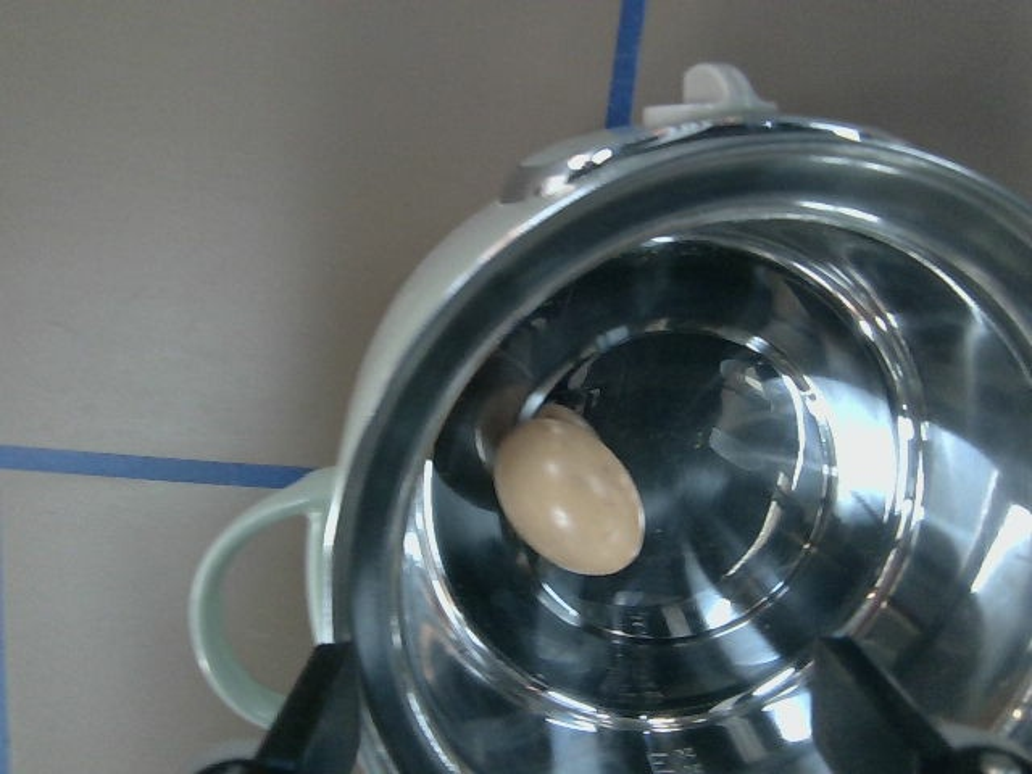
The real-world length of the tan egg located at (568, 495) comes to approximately 5.9 centimeters.
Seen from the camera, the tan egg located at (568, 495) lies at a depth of 24.2 centimeters.
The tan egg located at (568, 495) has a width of 4.2 centimeters.
